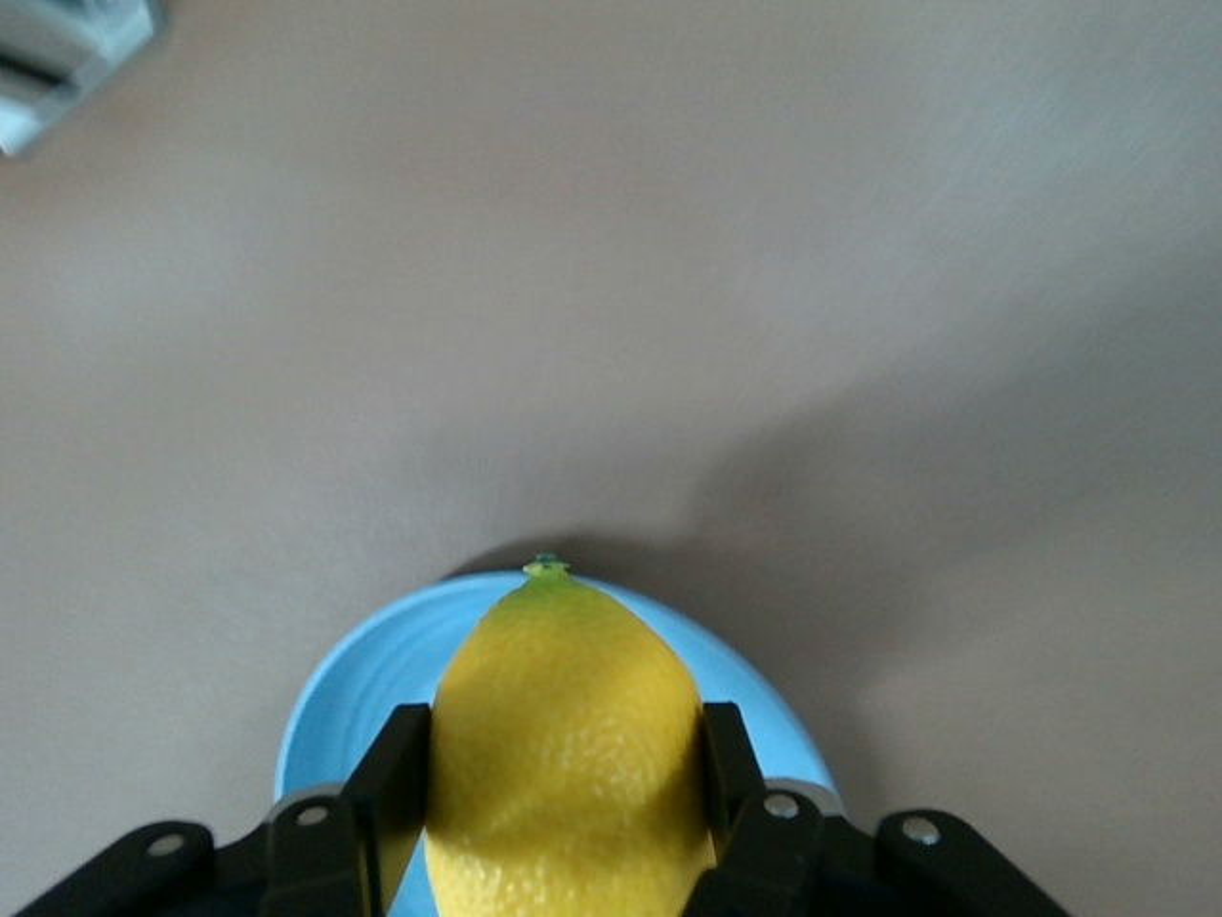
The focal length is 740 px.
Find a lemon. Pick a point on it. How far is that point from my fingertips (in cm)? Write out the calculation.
Where the fingertips would meet: at (567, 730), depth ≈ 16.4 cm
Lemon: at (566, 797), depth ≈ 12.0 cm
Forward = object depth − fingertip depth = 12.0 − 16.4 = -4.4 cm
Right of the fingertips ≈ 0.3 cm
Down from the fingertips ≈ -0.5 cm
Straight-line distance = √(forward² + right² + down²) = √((-4.4)² + 0.3² + (-0.5)²) = 4.4 cm
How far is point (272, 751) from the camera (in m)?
0.283
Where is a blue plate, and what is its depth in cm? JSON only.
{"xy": [388, 663], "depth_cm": 24.5}
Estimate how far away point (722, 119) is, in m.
0.216
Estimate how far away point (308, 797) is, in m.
0.116
